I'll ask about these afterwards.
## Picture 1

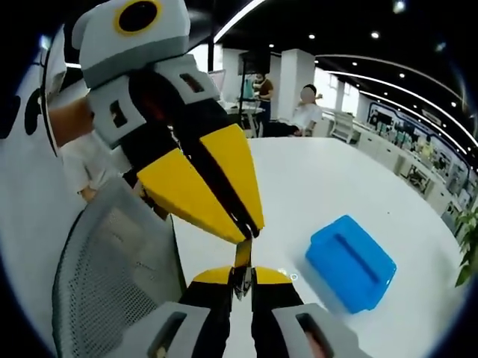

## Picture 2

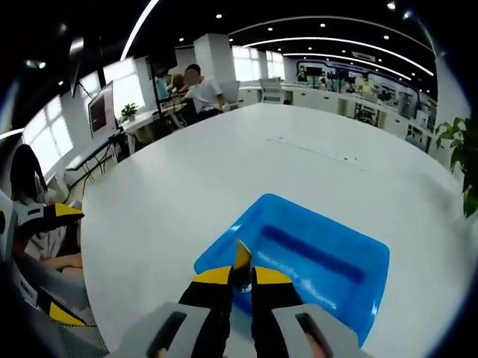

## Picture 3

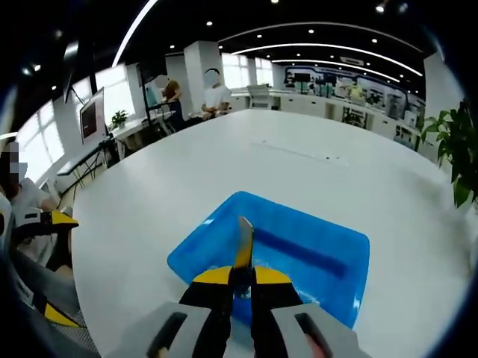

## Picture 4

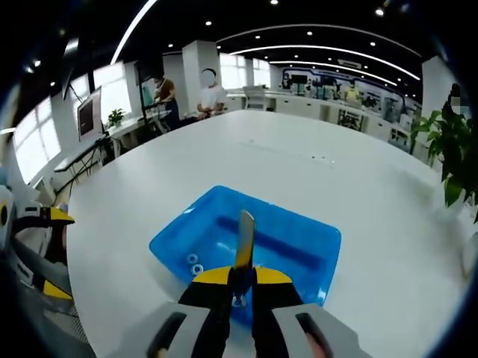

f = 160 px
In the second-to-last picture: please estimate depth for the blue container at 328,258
0.5 ft
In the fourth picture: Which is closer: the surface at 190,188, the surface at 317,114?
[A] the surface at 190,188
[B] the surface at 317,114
A
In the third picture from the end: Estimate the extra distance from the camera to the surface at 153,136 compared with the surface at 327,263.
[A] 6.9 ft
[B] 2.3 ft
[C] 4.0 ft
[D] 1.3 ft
A
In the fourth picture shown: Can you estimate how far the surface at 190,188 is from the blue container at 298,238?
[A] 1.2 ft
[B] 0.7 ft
B
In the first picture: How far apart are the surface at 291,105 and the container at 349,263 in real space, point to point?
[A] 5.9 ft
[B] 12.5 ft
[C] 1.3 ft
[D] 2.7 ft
B
